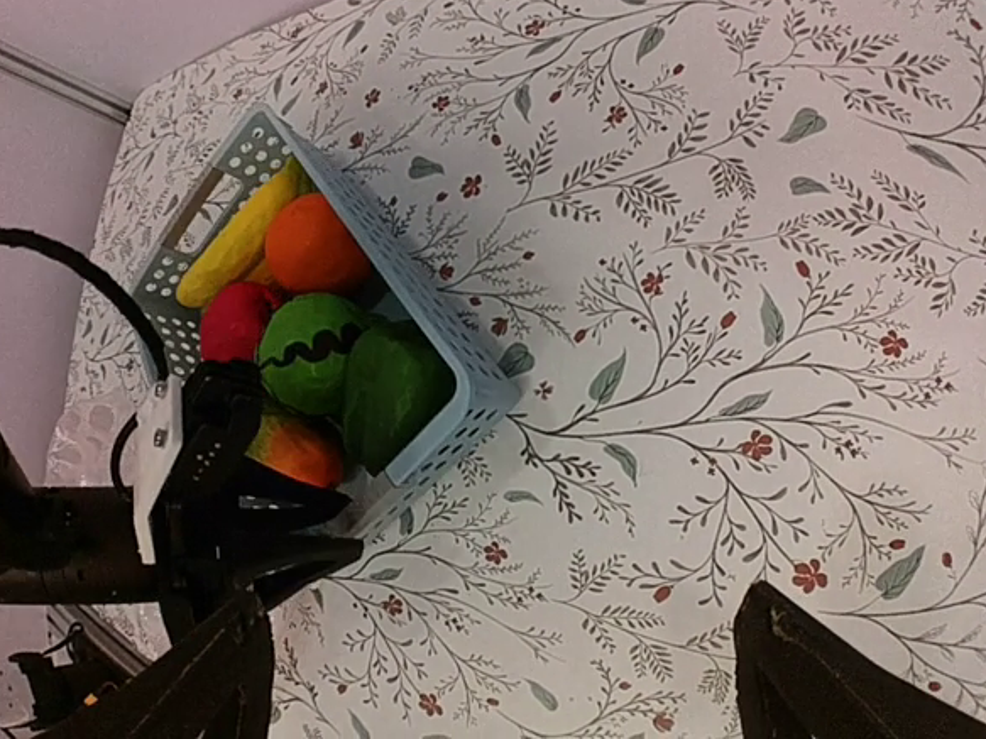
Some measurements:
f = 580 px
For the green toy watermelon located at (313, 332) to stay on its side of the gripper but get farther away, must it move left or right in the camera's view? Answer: left
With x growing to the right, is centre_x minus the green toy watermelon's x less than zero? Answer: no
